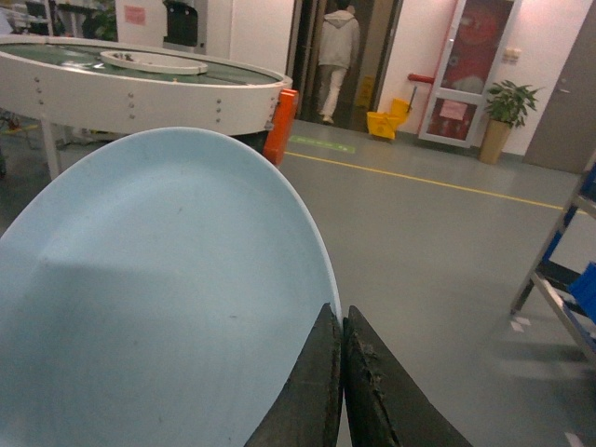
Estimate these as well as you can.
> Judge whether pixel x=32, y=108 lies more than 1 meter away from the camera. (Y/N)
Y
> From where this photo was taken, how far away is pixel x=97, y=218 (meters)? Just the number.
0.17
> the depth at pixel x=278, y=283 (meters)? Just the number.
0.13
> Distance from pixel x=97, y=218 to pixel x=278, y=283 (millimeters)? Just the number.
99
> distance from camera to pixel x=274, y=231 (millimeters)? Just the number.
134
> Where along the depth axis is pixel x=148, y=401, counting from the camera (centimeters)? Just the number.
13
